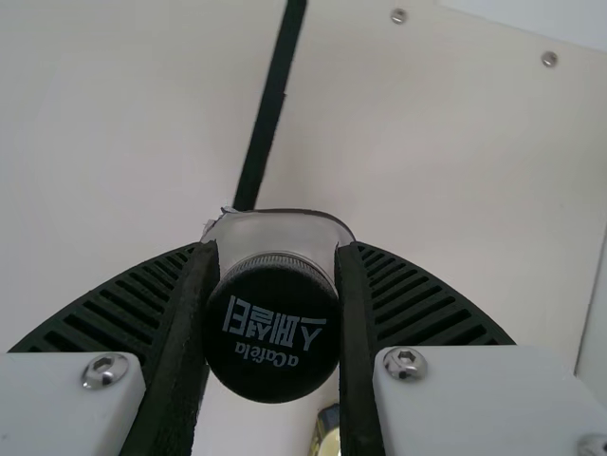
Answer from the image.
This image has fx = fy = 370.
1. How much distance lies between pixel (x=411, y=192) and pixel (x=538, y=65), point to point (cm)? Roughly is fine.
approx 16 centimeters
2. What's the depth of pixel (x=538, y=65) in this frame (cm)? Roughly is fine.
About 33 centimeters.
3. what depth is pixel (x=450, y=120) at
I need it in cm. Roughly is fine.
Somewhere near 32 centimeters.
